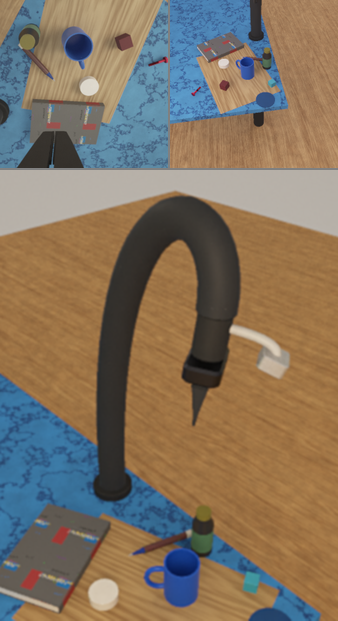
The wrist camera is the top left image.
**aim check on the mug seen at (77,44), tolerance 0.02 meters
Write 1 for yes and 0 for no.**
0

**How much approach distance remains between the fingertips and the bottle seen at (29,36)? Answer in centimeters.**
23.7

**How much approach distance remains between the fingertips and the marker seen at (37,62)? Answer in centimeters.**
34.6

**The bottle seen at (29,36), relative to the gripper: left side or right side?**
left

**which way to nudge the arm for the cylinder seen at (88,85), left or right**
right

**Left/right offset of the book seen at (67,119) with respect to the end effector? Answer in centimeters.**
right: 1.2

